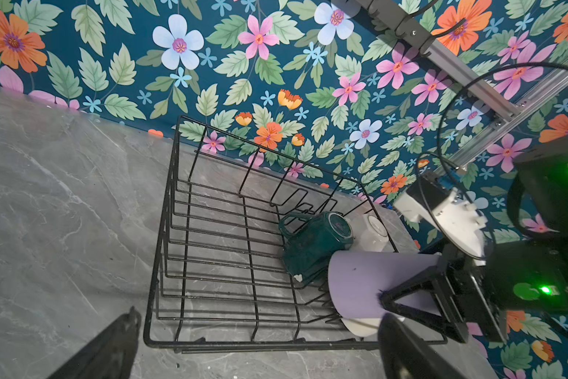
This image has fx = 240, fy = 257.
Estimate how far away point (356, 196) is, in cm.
82.6
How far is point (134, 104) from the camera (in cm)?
51.0
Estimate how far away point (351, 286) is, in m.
0.33
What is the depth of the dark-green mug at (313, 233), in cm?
42.7
